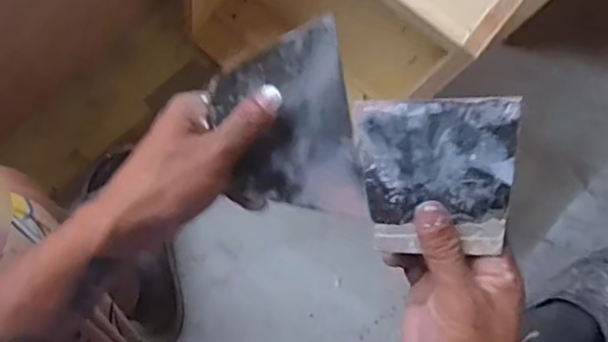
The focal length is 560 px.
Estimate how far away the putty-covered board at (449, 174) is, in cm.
35.4
